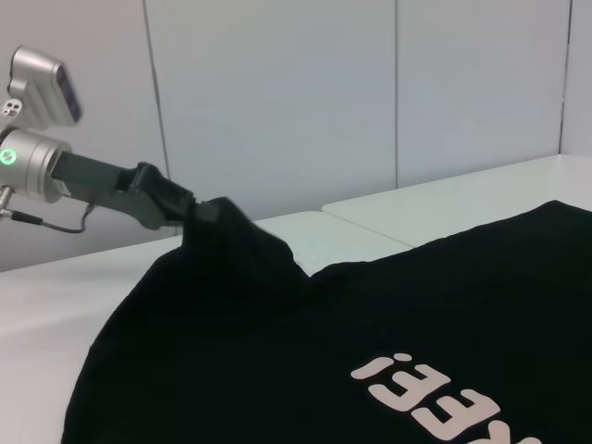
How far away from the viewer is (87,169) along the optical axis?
50.7 cm

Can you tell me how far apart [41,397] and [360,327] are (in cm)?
25.9

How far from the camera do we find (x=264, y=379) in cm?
41.8

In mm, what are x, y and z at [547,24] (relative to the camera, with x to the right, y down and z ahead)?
(449, -364, 1035)

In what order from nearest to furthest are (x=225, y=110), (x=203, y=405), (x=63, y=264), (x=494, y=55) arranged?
(x=203, y=405) → (x=63, y=264) → (x=225, y=110) → (x=494, y=55)

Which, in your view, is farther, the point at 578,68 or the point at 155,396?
the point at 578,68

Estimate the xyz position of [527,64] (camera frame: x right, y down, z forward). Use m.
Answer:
(0.416, -0.294, 1.043)

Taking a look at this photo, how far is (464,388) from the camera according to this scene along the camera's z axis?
0.391 meters

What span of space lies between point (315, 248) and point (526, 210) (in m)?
0.321

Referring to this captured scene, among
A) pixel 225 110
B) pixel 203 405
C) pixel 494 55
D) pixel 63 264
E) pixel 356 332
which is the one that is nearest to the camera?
pixel 203 405

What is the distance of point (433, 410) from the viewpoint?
371 millimetres

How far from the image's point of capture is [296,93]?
88.1cm

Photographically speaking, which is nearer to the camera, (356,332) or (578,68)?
(356,332)

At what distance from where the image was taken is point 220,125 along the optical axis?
84.7 cm

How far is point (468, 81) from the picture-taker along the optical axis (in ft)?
3.293

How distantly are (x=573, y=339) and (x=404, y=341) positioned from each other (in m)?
0.132

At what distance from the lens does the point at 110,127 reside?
2.576 ft

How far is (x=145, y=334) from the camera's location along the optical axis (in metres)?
0.488

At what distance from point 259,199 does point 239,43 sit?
240 mm

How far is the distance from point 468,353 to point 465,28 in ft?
2.315

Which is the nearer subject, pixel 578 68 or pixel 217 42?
pixel 217 42

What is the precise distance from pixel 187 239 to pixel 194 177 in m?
0.338

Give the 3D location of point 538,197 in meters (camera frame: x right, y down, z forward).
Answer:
(0.362, -0.040, 0.864)
